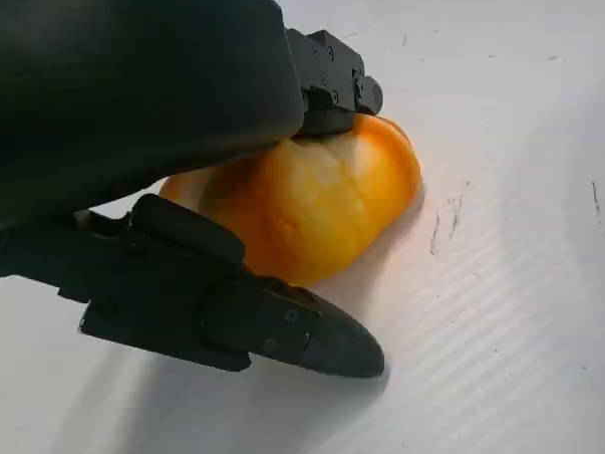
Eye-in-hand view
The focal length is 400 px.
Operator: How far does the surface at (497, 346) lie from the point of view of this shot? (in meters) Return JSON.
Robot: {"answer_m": 0.116}
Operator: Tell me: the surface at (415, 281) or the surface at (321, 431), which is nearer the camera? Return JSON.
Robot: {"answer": "surface at (321, 431)"}
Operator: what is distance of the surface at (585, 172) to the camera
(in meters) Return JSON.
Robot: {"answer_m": 0.145}
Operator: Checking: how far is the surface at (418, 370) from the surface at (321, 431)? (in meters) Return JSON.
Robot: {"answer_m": 0.035}
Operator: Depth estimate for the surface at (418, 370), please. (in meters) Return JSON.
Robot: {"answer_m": 0.120}
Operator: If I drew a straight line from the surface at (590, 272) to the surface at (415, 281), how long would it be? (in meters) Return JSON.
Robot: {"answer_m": 0.054}
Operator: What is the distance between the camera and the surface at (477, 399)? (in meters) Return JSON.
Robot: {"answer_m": 0.109}
